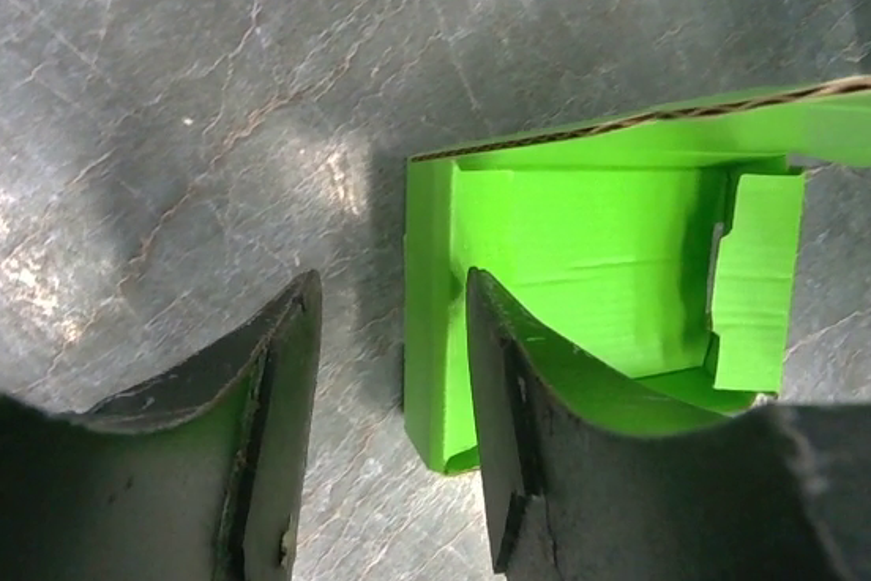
Estimate the left/right move needed to align the gripper with the paper box at <641, 231>.
a: 83 mm left b: 83 mm right
b
If the end effector travels 100 mm straight along where it's pointed, does it stop short of the paper box at <641, 231>?
a: Yes b: No
b
